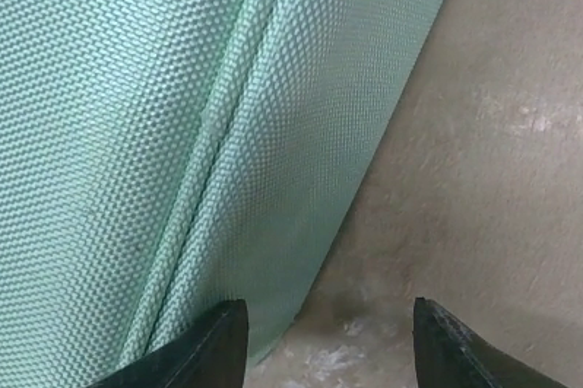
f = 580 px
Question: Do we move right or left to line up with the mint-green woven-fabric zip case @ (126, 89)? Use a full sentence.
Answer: Relative to the end effector, the mint-green woven-fabric zip case @ (126, 89) falls on the left.

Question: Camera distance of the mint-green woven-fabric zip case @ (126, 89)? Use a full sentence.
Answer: The mint-green woven-fabric zip case @ (126, 89) has a depth from the camera of 4.4 in.

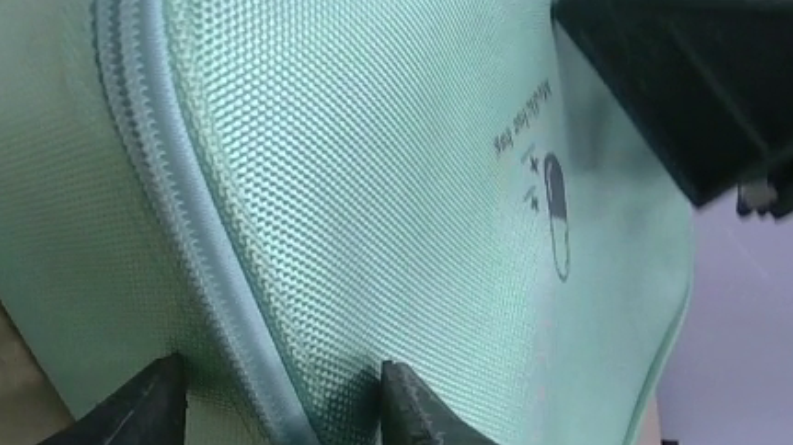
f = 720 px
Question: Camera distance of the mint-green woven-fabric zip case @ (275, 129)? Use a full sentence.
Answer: The mint-green woven-fabric zip case @ (275, 129) has a depth from the camera of 4.7 in.

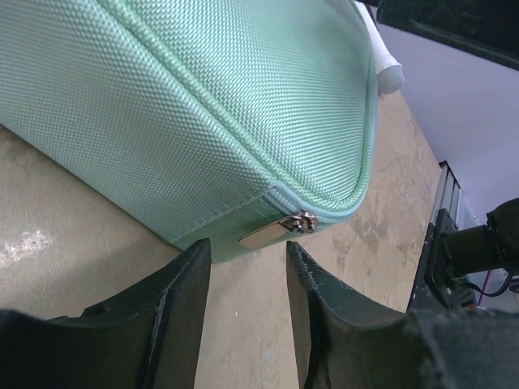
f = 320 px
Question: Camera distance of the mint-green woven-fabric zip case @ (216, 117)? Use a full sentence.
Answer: The mint-green woven-fabric zip case @ (216, 117) has a depth from the camera of 4.2 in.

